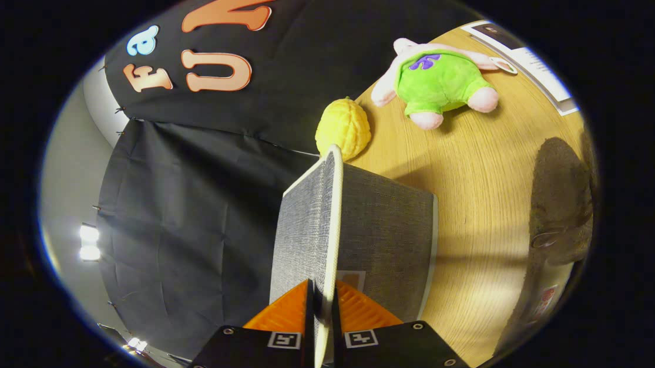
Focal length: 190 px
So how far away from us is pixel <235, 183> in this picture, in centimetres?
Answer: 91.7 cm
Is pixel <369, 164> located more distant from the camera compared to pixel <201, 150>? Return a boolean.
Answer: false
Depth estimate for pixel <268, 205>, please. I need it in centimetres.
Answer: 93.4 cm
